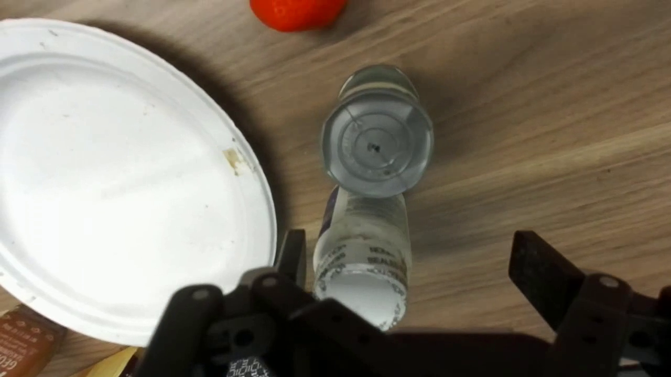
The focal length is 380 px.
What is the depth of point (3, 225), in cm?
26.0
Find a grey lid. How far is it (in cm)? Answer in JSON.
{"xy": [378, 127], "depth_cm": 14.7}
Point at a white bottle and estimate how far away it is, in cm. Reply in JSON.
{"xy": [362, 261], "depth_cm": 15.4}
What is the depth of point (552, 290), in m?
0.129
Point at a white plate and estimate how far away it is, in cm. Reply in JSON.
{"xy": [138, 211], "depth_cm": 25.2}
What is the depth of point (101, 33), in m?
0.185
